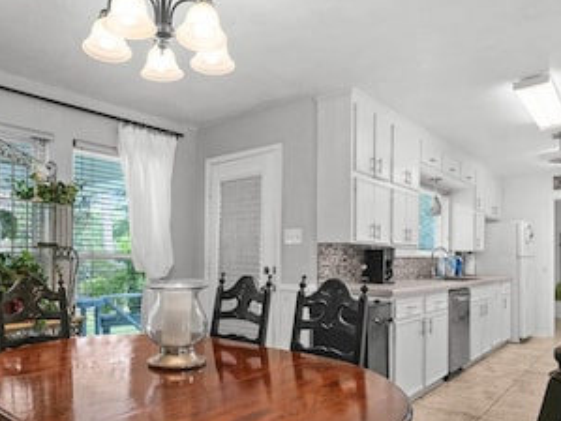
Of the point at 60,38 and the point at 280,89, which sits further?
the point at 280,89

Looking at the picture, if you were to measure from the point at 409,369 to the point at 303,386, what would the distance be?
2.63 metres

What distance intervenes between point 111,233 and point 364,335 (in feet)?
9.10

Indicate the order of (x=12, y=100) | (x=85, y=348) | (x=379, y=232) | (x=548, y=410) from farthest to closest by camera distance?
(x=379, y=232) > (x=12, y=100) > (x=85, y=348) > (x=548, y=410)

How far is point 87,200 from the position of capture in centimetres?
387

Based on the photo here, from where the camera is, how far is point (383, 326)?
3.51 metres

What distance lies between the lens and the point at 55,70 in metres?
3.32

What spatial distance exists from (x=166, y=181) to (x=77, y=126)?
873 millimetres

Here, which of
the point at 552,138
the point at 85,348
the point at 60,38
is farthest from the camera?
the point at 552,138

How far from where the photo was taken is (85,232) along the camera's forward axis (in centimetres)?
382

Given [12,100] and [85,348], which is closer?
[85,348]

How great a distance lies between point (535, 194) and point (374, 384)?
22.4ft

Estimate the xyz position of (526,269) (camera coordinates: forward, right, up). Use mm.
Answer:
(7067, 3526, -895)

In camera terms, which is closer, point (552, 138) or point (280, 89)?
point (280, 89)

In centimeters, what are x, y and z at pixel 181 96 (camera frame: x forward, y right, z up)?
(390, -82, 91)

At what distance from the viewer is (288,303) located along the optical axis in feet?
12.8

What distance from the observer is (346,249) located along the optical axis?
4226mm

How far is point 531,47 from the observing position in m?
3.09

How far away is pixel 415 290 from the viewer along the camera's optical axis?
153 inches

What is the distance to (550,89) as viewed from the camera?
3631mm

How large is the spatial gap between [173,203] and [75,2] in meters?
2.30

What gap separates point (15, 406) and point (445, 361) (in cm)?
403

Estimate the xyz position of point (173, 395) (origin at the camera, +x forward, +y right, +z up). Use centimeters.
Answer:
(132, -31, -54)
